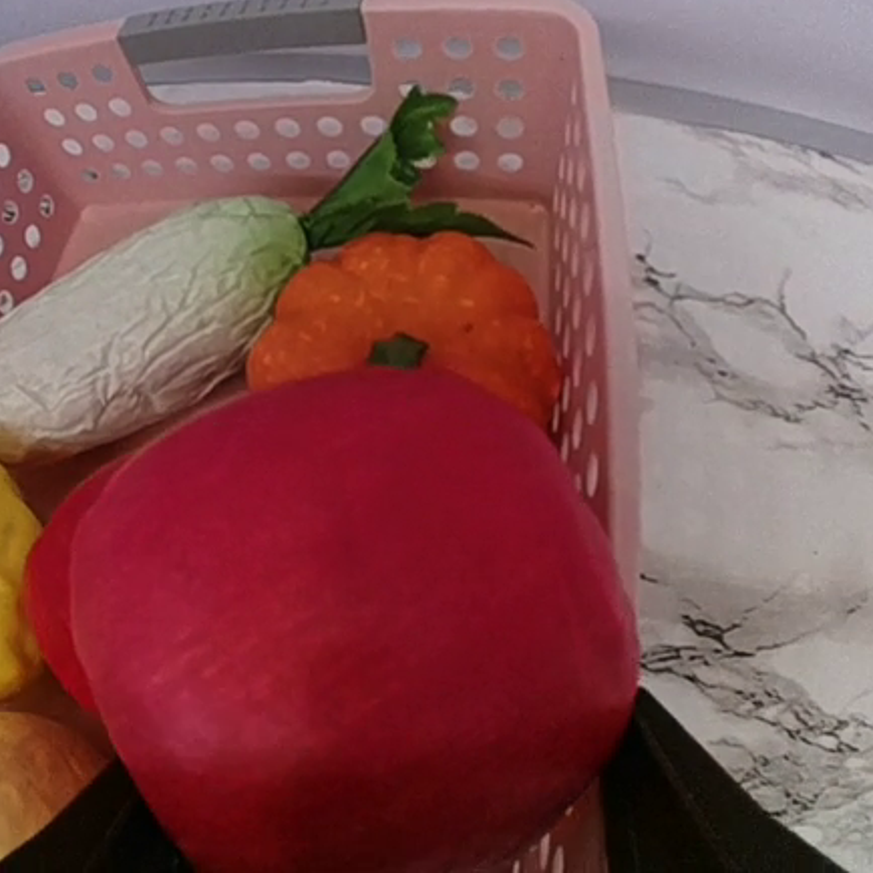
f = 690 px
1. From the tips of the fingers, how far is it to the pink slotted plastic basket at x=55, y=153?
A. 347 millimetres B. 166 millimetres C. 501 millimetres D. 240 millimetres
D.
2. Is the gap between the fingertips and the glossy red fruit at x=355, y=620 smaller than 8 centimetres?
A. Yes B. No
A.
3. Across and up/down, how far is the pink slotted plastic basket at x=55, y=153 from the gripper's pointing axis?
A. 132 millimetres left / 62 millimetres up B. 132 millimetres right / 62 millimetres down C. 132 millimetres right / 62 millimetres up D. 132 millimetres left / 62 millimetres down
A.
